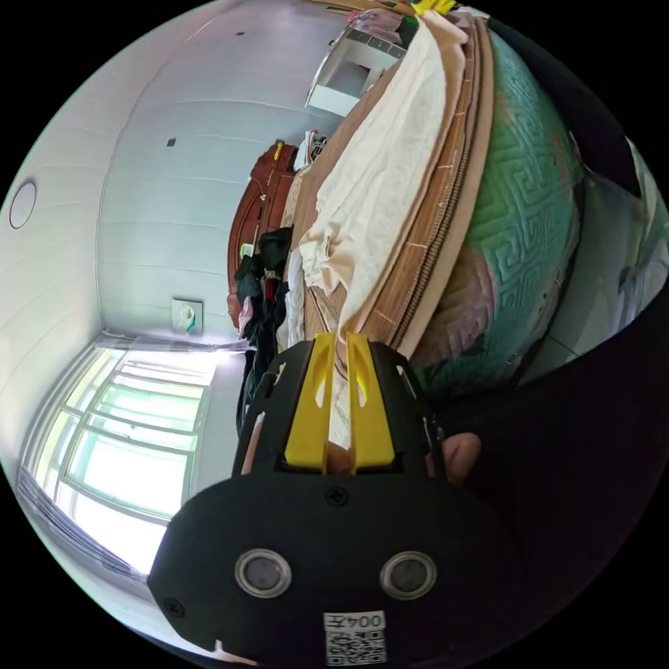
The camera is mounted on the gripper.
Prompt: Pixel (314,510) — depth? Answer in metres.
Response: 0.04 m.

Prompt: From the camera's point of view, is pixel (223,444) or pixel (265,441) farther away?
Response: Pixel (223,444).

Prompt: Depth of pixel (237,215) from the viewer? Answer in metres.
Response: 1.92 m.

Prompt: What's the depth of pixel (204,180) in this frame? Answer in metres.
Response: 1.59 m.

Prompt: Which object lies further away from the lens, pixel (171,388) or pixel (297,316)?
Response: Pixel (171,388).

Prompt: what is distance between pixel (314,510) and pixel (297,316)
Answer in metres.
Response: 0.70 m.

